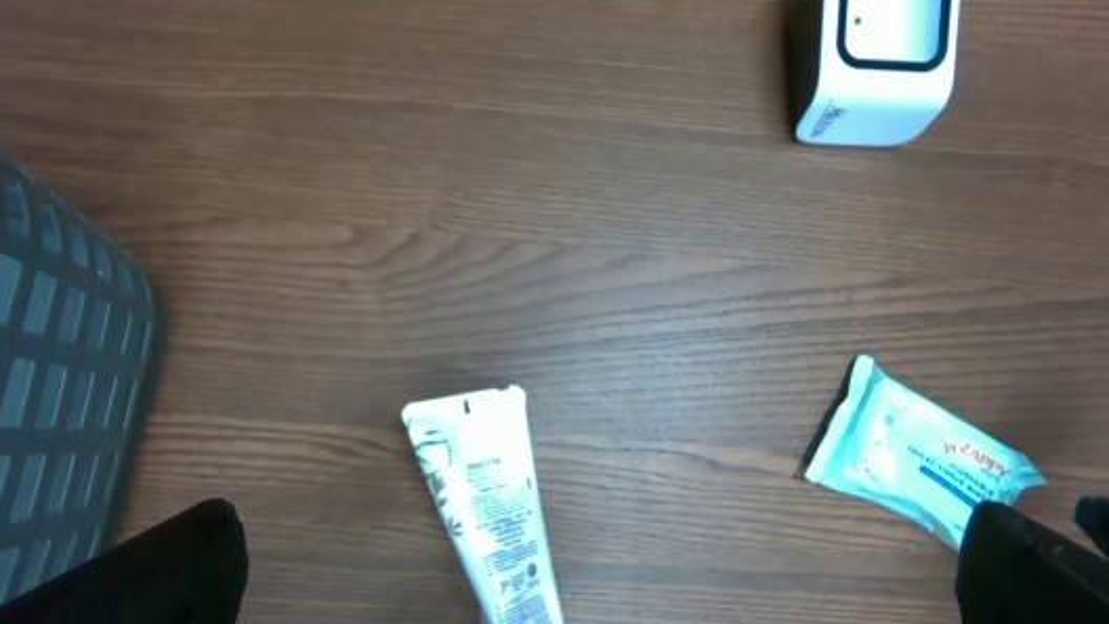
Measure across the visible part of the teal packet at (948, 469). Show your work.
Real size ≈ 11.6 cm
Edge pixels: (832, 416), (1015, 500)
Apparent size = √((1015 - 832)² + (500 - 416)²) = 201 px
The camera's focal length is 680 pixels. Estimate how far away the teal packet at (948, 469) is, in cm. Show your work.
Depth = focal length · real size / apparent size = 680 · 11.6 / 201 = 39.2 cm
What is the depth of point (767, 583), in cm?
41.0
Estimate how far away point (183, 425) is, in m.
0.396
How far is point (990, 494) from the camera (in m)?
0.402
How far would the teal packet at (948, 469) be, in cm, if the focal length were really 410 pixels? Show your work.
Depth = focal length · real size / apparent size = 410 · 11.6 / 201 = 23.7 cm
